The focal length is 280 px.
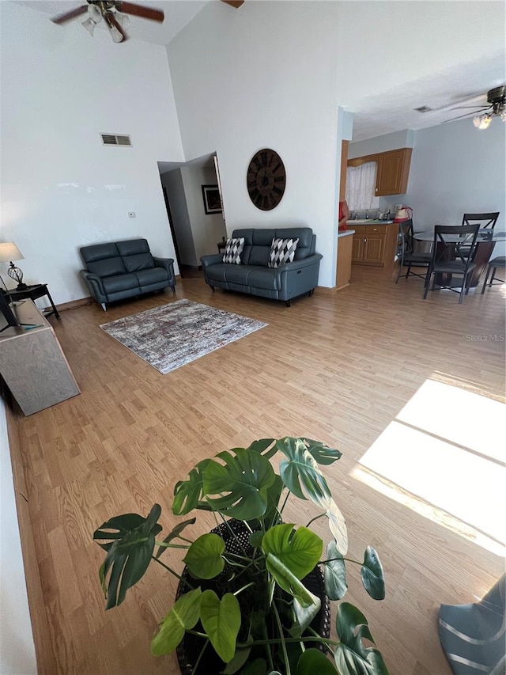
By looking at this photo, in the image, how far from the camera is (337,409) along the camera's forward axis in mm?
1955

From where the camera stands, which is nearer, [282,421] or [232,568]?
[232,568]

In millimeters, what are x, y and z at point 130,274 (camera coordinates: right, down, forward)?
(-2048, -1040, 4602)

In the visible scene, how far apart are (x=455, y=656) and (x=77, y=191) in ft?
20.6

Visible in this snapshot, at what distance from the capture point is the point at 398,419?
5.98 ft

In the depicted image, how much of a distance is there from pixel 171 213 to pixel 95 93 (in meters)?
2.77

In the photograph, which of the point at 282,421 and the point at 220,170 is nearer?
the point at 282,421

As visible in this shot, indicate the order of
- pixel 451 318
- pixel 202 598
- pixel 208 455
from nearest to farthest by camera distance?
1. pixel 202 598
2. pixel 208 455
3. pixel 451 318

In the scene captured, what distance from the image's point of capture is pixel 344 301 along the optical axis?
3.96 meters

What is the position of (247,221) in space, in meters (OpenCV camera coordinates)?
(-0.09, -2.08, 4.97)

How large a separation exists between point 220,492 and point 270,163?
4691 mm

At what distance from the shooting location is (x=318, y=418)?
6.18 ft

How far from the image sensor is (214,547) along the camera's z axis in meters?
0.59

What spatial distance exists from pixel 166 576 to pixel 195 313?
3.19 m

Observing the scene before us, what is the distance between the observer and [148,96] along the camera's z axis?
5086mm

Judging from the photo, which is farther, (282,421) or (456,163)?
(456,163)

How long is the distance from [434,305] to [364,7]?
3219mm

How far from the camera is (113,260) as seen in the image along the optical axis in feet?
15.8

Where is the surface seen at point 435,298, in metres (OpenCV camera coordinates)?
(2.49, -0.53, 3.78)

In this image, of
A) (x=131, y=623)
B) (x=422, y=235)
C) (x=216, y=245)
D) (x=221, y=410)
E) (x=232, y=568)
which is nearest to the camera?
(x=232, y=568)

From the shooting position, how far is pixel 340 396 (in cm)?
209

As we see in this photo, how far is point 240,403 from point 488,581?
1508 millimetres

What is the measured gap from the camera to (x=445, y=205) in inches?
211
